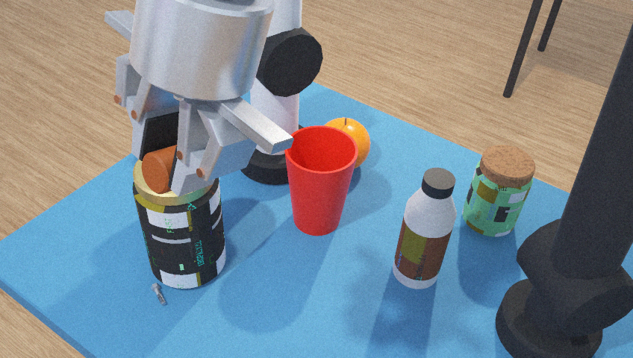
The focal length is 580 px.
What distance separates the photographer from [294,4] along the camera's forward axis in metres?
0.589

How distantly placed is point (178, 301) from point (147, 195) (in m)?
0.135

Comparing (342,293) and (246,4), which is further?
(342,293)

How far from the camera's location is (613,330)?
0.594 metres

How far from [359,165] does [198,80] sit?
0.504m

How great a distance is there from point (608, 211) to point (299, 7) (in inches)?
13.92

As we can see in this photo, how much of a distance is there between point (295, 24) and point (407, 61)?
158.4 centimetres

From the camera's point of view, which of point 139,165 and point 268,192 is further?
point 268,192

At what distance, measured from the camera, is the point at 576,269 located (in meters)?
0.478

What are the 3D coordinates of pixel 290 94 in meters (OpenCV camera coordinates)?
(-0.029, -0.094, 0.644)

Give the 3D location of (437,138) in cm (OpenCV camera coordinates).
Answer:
(16.9, -5.7, 81.0)

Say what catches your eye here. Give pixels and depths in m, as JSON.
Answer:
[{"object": "bottle", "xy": [425, 230], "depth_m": 0.559}, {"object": "jar", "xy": [499, 190], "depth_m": 0.626}, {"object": "cup", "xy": [316, 187], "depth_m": 0.603}]

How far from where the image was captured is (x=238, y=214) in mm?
688

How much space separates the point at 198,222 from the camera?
542mm

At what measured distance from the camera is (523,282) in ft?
1.937

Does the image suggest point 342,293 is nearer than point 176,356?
No

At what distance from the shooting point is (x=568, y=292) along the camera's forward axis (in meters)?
0.485

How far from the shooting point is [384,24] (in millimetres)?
2320
